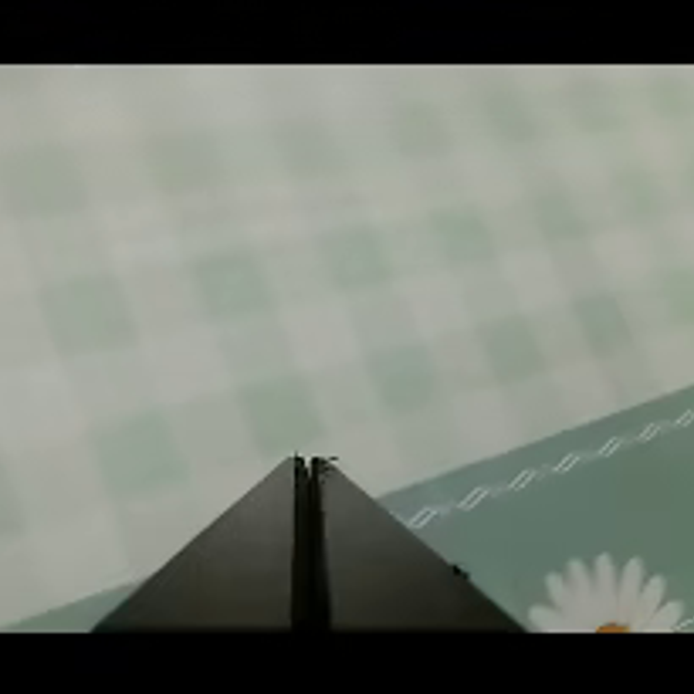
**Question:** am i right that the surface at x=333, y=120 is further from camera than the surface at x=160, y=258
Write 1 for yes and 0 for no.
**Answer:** 1

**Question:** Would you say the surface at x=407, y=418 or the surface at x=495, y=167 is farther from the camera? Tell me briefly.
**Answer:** Farther: the surface at x=495, y=167

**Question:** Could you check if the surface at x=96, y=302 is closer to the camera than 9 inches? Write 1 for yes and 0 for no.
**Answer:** 0

